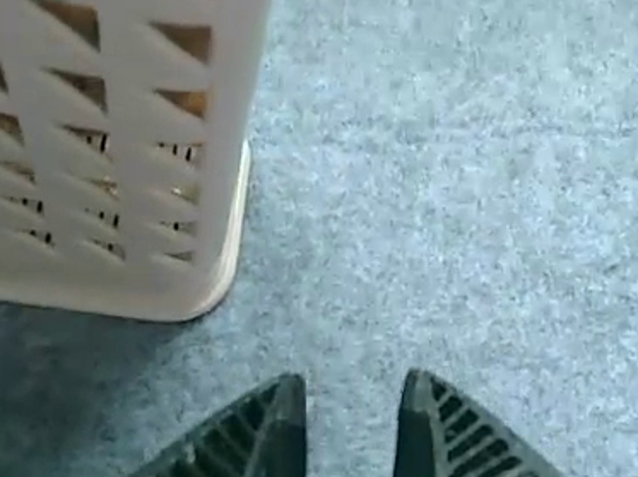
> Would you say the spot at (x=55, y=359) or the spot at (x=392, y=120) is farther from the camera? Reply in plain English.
In this photo, of the spot at (x=55, y=359) and the spot at (x=392, y=120), the more distant one is the spot at (x=392, y=120).
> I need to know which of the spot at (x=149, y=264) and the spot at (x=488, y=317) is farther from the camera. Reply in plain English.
When the spot at (x=149, y=264) and the spot at (x=488, y=317) are compared by camera distance, the farther is the spot at (x=488, y=317).
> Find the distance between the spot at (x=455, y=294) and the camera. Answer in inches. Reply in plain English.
In camera coordinates, the spot at (x=455, y=294) has a depth of 9.3 inches.
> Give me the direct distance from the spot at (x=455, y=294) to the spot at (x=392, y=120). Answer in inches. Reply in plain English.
The spot at (x=392, y=120) lies at a distance from the spot at (x=455, y=294) of about 2.7 inches.
